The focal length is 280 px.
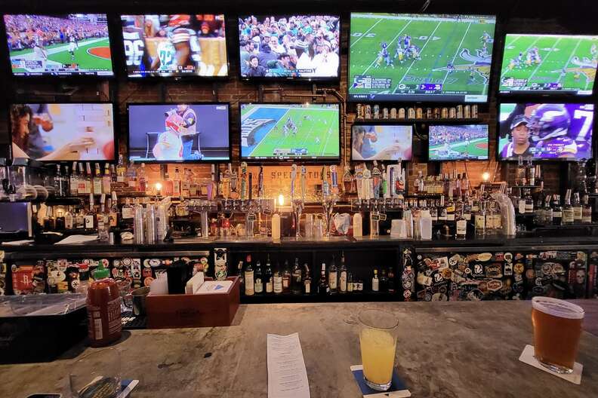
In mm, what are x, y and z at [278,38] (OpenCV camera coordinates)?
(-250, -1929, 3369)

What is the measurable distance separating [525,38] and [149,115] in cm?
487

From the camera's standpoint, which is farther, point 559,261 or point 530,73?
point 530,73

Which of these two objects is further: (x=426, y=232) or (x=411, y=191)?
(x=411, y=191)

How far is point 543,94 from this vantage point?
368 centimetres

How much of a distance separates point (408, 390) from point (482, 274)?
8.62 ft

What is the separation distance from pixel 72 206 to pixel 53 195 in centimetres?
26

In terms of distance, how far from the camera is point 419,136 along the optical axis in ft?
12.3

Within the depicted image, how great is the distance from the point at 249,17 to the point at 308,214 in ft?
8.05

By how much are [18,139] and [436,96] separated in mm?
5255

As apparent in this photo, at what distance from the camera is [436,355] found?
3.36ft

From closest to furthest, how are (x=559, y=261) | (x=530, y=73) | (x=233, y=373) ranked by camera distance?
(x=233, y=373)
(x=559, y=261)
(x=530, y=73)

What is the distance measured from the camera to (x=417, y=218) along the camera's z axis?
3117mm

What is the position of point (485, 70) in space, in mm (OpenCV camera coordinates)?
(2382, -1641, 3572)

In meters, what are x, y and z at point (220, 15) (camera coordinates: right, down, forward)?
(-0.93, -2.19, 3.33)

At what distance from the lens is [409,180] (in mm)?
3838

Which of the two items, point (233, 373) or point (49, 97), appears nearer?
point (233, 373)

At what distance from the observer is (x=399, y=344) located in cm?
111

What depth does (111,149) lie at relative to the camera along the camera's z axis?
3.54m

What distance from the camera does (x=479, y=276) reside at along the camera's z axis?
2941mm

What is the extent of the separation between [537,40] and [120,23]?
17.3 ft

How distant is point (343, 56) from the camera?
3781 mm

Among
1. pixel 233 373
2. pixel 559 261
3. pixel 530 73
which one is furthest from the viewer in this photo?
pixel 530 73
